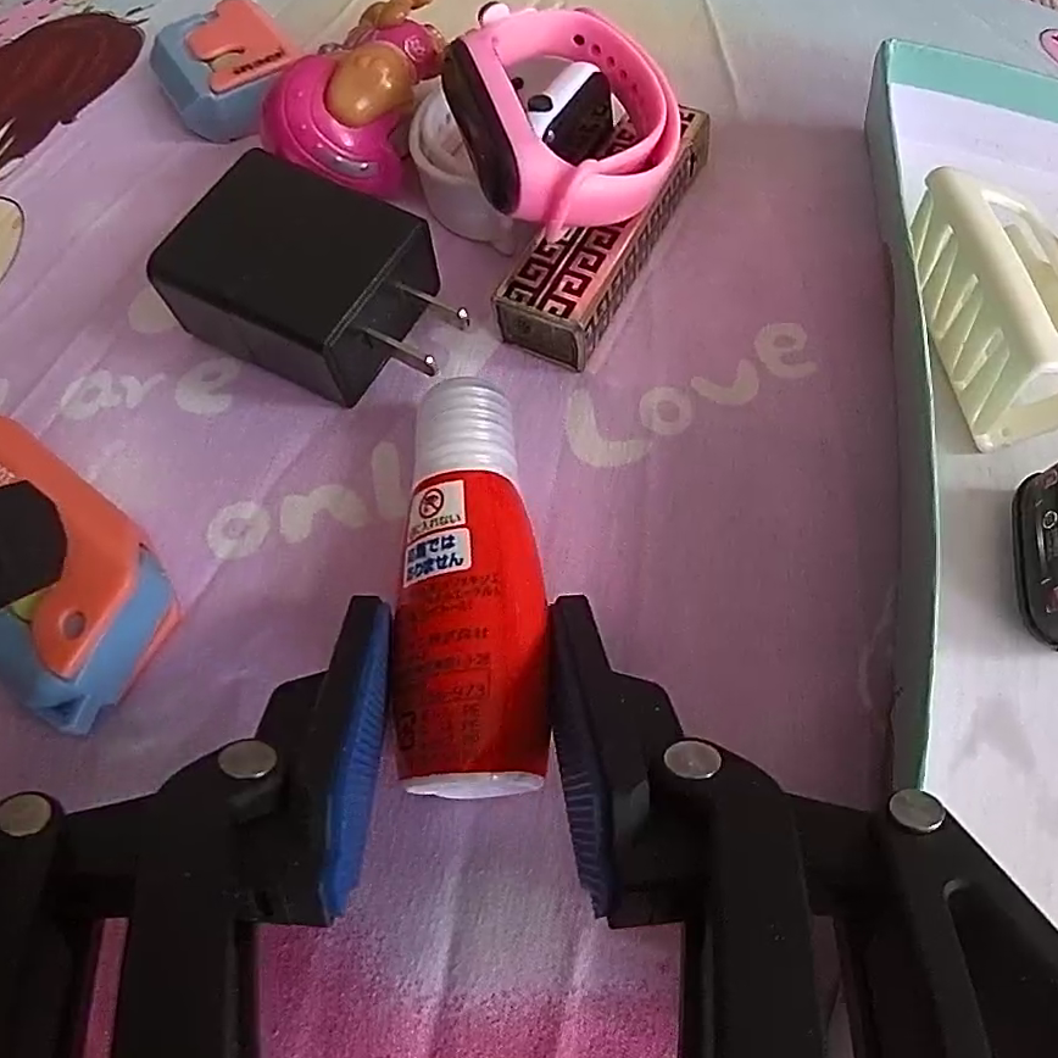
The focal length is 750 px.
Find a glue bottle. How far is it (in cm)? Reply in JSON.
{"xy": [469, 631], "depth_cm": 10.9}
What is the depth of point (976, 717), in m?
0.101
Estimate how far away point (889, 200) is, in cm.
13.9
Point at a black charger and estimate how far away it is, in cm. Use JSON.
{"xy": [287, 269], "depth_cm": 14.7}
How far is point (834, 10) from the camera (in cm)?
21.3
